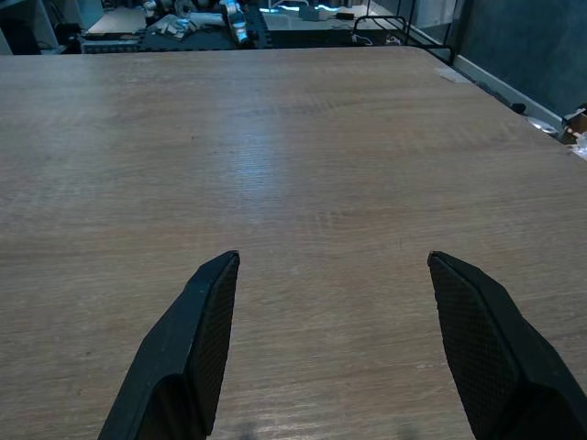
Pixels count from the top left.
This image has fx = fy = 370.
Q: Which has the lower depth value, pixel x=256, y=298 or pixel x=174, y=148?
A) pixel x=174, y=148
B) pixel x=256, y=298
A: B) pixel x=256, y=298
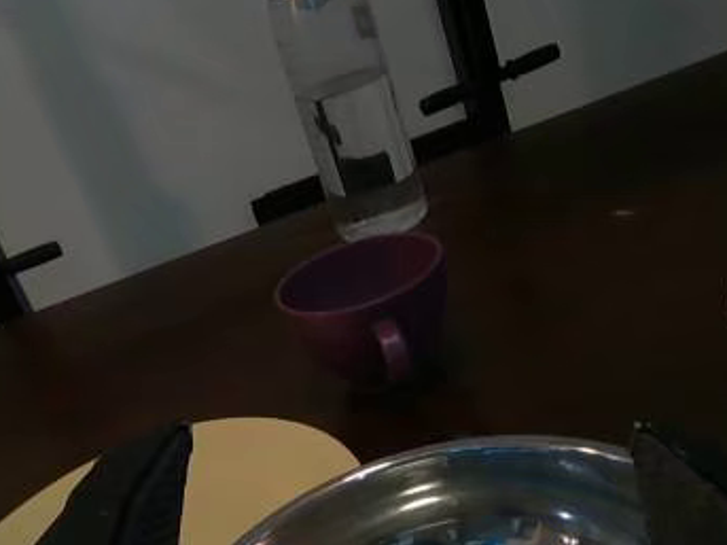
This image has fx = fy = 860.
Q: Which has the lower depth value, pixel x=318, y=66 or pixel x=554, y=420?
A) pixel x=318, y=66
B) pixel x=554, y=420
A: B) pixel x=554, y=420
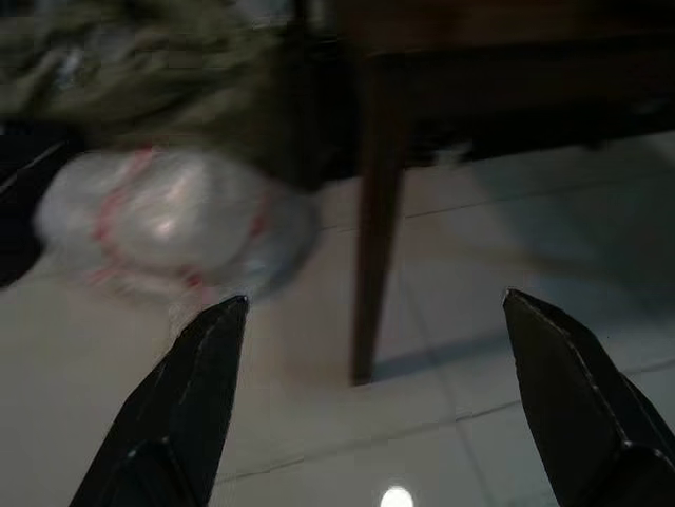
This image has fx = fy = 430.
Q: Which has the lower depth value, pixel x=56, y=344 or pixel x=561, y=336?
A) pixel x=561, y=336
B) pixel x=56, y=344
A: A) pixel x=561, y=336
